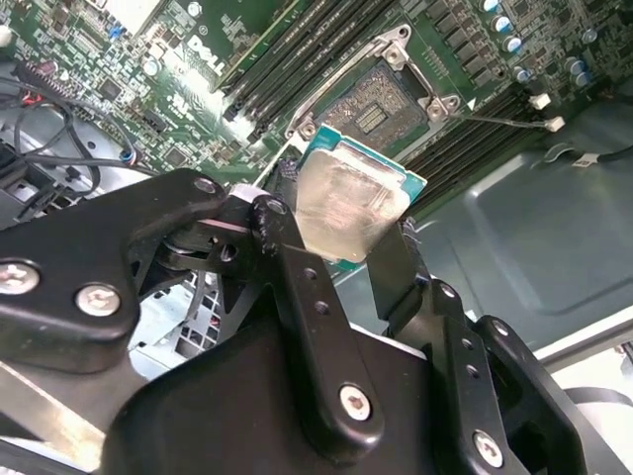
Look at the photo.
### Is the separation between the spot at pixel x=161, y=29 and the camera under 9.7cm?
No

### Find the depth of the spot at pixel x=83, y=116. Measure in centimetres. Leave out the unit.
26.6

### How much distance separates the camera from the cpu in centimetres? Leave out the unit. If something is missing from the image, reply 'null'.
14.5

